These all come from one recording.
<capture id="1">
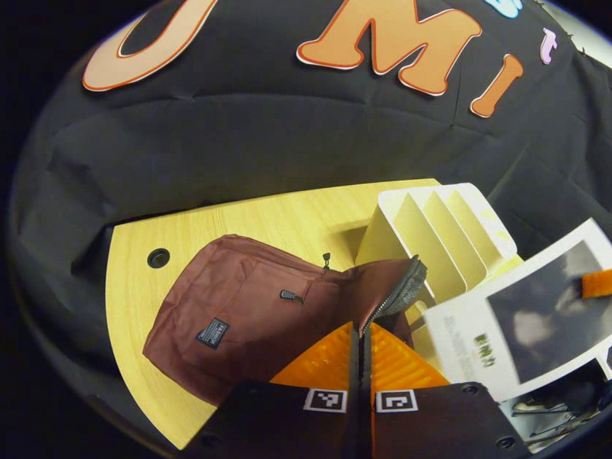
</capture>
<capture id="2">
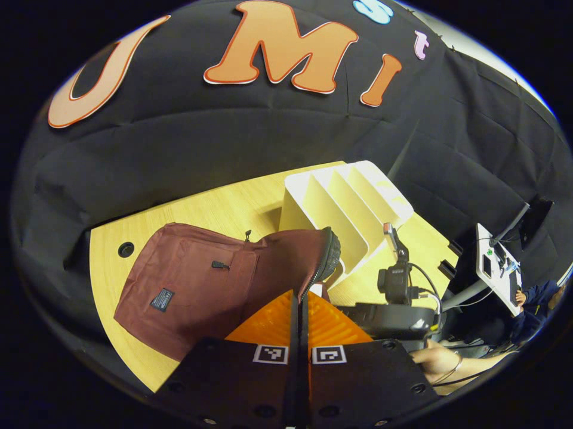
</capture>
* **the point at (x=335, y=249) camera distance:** 6.6 inches.
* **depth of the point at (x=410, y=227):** 24.0 inches.
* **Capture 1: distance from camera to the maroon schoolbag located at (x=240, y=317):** 10.9 inches.
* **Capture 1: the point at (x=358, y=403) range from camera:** 2.4 inches.
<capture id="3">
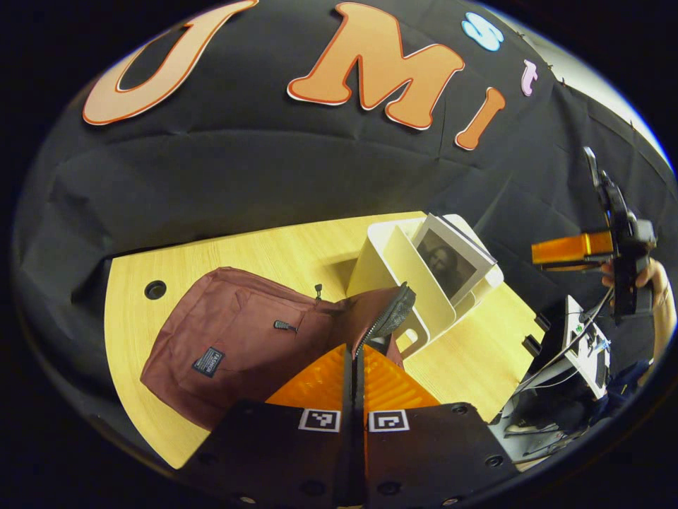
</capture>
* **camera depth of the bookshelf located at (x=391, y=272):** 14.1 inches.
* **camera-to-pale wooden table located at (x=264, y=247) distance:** 21.2 inches.
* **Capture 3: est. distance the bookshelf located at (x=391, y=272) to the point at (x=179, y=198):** 16.7 inches.
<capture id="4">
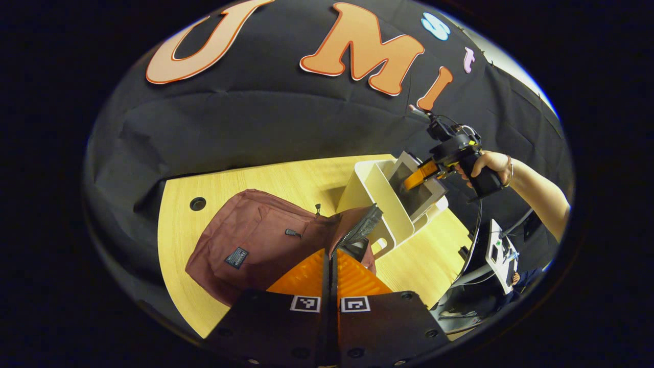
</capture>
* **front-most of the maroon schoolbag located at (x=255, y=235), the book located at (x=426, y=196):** The maroon schoolbag.
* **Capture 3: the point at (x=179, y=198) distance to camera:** 13.5 inches.
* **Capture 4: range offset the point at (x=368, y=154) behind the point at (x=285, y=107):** 15.9 inches.
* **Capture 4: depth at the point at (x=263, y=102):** 12.7 inches.
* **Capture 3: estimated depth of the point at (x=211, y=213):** 16.7 inches.
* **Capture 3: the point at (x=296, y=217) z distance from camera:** 22.5 inches.
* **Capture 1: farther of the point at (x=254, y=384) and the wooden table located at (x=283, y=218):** The wooden table located at (x=283, y=218).
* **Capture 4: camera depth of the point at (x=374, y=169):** 17.4 inches.
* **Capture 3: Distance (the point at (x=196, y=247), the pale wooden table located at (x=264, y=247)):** 6.9 inches.
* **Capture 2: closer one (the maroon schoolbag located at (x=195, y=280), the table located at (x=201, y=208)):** The maroon schoolbag.
